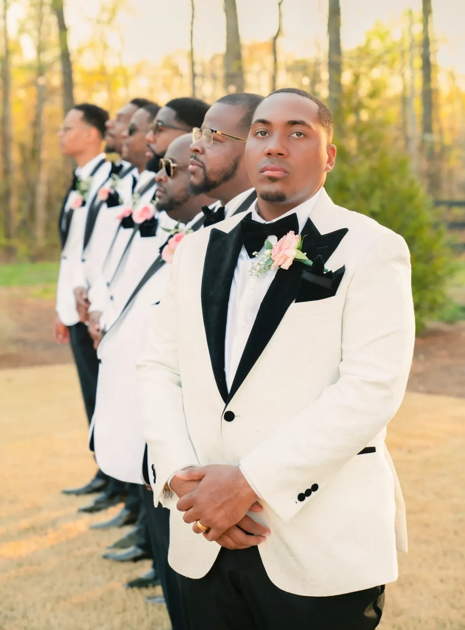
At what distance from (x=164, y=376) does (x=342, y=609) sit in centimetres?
87

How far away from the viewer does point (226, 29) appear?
13945 mm

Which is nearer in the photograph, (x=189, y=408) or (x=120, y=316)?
(x=189, y=408)

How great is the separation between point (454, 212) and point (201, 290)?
35398mm

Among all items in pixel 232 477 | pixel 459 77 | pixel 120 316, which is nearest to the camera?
pixel 232 477

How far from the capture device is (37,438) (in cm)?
716

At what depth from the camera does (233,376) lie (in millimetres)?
2148

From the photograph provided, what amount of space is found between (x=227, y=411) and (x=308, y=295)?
40 cm

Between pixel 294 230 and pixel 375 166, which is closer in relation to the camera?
pixel 294 230

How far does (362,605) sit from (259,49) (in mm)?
44073

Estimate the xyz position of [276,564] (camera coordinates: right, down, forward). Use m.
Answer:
(0.12, 0.70, 2.08)

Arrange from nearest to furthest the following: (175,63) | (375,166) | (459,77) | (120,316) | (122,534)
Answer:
(120,316) → (122,534) → (375,166) → (459,77) → (175,63)

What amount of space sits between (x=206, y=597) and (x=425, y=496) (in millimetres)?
3489

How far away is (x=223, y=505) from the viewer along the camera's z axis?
6.60ft

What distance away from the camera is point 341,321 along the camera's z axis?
2047mm

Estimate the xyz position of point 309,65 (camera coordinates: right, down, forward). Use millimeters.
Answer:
(2829, -9124, 27359)

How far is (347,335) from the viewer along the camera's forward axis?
79.6 inches

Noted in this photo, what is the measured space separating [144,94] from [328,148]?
43.2 m

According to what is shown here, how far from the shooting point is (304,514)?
2.07 m

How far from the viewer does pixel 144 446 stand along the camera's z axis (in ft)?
11.4

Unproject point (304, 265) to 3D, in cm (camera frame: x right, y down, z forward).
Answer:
(20, -14, 212)

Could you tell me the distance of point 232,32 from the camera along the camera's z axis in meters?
14.0

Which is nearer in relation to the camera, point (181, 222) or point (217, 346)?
point (217, 346)
